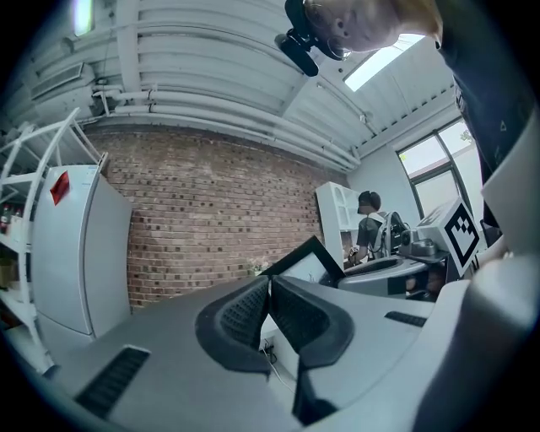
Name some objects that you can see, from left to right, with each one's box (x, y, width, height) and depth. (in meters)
black framed tablet: [262, 236, 83, 52]; 0.147 m
white cabinet: [316, 182, 48, 87]; 1.628 m

